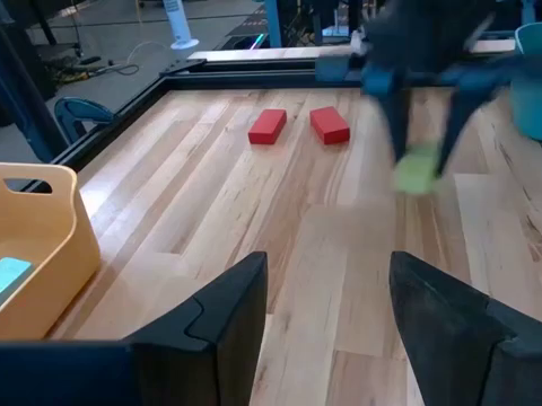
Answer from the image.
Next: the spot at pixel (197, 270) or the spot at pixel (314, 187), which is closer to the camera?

spot at pixel (197, 270)

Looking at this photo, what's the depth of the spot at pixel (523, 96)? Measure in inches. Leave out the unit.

13.5

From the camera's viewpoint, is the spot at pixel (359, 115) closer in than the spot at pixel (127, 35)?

Yep.

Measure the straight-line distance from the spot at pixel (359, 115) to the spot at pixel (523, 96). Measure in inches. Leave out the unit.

6.9

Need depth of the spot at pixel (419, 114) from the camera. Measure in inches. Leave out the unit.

16.8

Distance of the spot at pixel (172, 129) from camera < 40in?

Yep.

